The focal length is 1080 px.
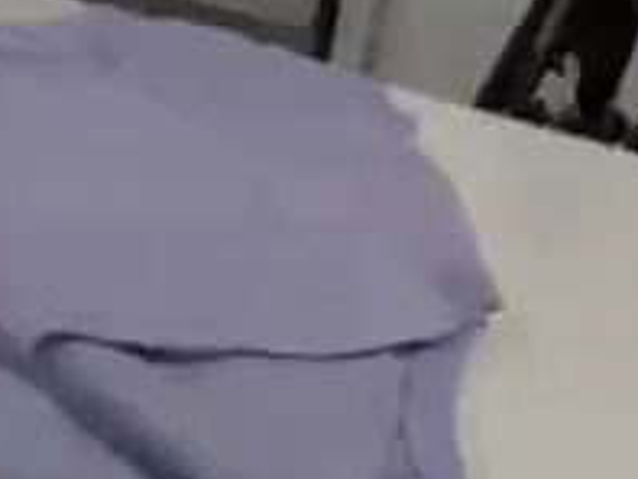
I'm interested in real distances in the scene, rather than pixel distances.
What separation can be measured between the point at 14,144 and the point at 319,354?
0.16 meters

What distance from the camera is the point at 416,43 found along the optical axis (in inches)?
53.05

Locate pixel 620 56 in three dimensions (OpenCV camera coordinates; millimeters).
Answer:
(267, -159, 958)

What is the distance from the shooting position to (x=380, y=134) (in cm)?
51.6

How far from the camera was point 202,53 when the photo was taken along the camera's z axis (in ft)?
1.87

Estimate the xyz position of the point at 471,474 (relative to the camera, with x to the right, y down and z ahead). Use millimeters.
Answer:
(45, 68, 305)

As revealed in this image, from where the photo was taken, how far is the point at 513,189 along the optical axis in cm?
50.2

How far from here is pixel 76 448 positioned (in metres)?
0.28

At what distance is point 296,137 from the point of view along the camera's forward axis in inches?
19.33

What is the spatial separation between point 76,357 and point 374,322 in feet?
0.34

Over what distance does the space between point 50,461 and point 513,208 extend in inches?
10.68

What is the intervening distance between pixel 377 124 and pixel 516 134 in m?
0.08

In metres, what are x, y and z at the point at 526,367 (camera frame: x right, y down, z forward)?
(0.072, 0.044, 0.364)

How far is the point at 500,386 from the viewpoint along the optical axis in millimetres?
350

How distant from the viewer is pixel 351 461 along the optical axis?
293 millimetres

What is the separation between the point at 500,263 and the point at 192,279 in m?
0.13

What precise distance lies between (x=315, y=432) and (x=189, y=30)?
34.4 cm

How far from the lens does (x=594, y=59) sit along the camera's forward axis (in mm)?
963
